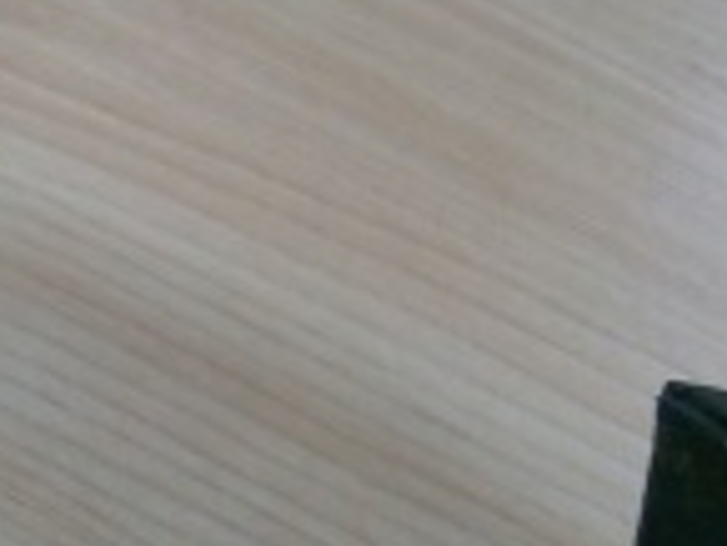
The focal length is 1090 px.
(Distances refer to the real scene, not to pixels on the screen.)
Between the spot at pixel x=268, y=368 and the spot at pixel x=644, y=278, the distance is 82 mm.
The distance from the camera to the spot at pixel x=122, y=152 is 198 mm.
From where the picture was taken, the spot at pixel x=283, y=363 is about 178 mm away.
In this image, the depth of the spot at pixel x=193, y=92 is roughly 216 mm.
